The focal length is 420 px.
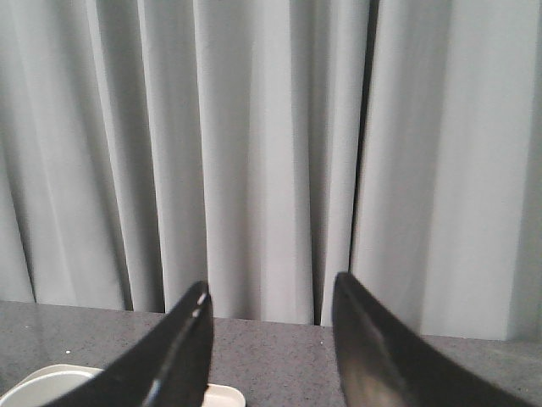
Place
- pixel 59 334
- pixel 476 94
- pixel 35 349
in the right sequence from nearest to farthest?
pixel 476 94 < pixel 35 349 < pixel 59 334

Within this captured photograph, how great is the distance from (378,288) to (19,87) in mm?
700

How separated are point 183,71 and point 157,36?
0.064 meters

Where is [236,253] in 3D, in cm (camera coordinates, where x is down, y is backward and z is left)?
(10.3, -72.7, 5.5)

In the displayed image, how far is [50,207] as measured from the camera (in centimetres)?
78.0

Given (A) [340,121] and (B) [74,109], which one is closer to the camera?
(A) [340,121]

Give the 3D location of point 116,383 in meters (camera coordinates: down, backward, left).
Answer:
(0.030, -0.067, 0.024)

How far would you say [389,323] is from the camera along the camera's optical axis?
84mm

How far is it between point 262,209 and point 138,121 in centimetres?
26.5

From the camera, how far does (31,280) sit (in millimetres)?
826

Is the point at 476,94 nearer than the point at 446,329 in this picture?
Yes

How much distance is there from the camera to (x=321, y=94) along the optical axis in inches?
25.53

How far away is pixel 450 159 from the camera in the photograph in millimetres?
633

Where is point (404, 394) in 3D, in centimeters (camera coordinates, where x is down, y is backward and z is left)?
(3.0, -6.2, -2.0)

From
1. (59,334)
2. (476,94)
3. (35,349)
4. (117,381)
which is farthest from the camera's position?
(59,334)

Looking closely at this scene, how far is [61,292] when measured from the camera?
0.813m

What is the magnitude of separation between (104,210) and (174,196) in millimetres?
142

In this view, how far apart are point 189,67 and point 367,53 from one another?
279mm

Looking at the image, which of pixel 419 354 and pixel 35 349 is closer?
pixel 419 354

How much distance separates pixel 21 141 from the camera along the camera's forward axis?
30.48 inches

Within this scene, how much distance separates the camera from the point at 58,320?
0.739 metres

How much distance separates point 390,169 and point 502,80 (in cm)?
18.6

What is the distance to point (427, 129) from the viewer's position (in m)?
0.629
